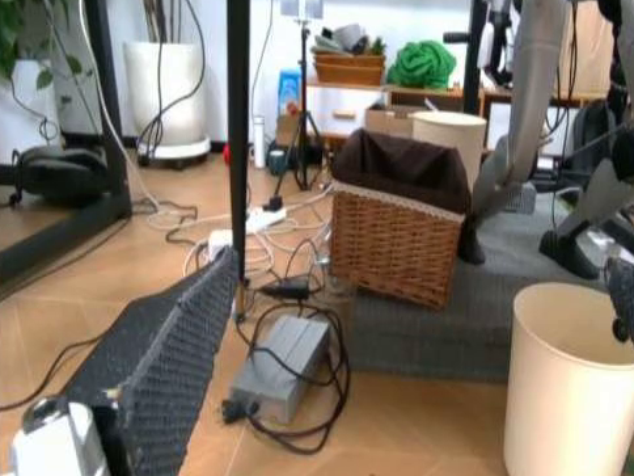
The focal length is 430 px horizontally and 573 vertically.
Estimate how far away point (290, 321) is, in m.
1.071
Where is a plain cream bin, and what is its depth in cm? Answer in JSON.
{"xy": [579, 380], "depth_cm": 61.9}
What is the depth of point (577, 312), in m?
0.797
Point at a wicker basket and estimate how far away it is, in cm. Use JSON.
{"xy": [393, 243], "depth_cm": 99.5}
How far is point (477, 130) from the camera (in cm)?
137.5
